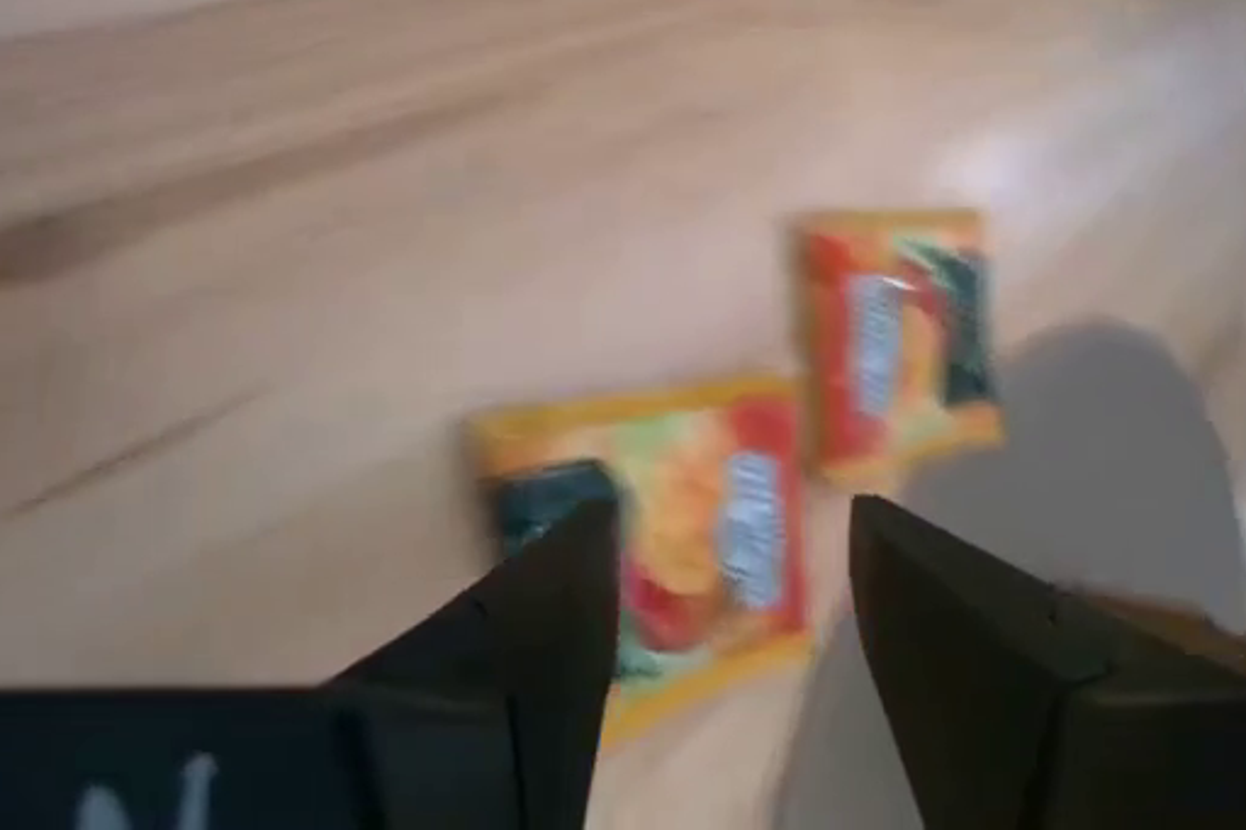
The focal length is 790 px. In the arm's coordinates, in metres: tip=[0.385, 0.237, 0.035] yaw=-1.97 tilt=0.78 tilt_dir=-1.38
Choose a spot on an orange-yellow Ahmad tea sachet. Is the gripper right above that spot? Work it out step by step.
Orange-yellow Ahmad tea sachet: pixel (694, 451)
Where the gripper would land: (573, 514)
Gap right in the image ≈ 0.027 m
Gap up in the image ≈ 0.011 m
Image right, in the arm's axes = (cos(yaw), sin(yaw)) = (cos(-1.97), sin(-1.97)) = (-0.389, -0.921)
Image up, in the arm's axes = (-sin(yaw), cos(yaw)) = (0.921, -0.389)
Move = gap right × image right + gap up × image up = 0.027 × (-0.389, -0.921) + 0.011 × (0.921, -0.389) = (0.000, -0.029) m
Target = tip + move = (0.385, 0.237) + (0.000, -0.029) = (0.385, 0.208) m
Distance to move = √(0.000² + (-0.029)²) = 0.029 m
Lined up (within 0.02 m)? 0.029 ≥ 0.02, so no
